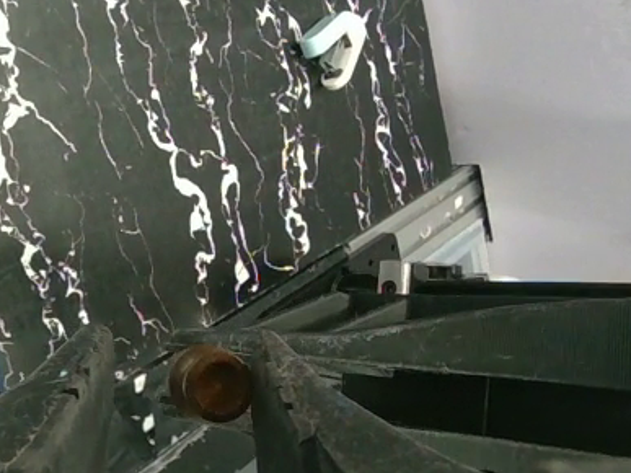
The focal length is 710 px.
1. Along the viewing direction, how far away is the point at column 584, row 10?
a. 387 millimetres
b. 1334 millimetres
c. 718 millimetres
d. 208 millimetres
c. 718 millimetres
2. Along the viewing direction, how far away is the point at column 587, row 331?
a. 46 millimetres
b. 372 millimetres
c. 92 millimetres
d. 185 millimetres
d. 185 millimetres
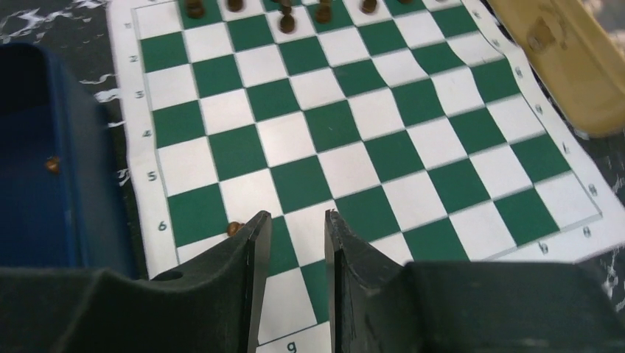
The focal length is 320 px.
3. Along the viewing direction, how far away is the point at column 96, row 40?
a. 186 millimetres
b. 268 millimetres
b. 268 millimetres
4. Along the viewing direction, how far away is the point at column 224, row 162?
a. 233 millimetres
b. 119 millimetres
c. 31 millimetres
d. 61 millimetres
a. 233 millimetres
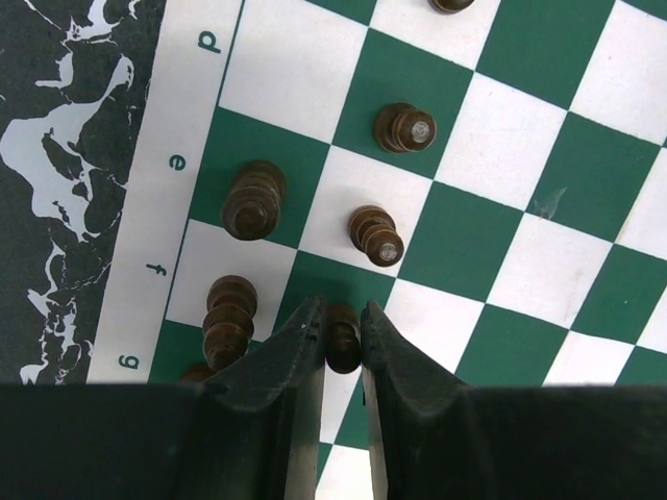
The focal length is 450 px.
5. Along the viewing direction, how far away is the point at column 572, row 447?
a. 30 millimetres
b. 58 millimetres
a. 30 millimetres
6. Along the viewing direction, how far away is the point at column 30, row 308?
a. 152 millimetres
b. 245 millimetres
a. 152 millimetres
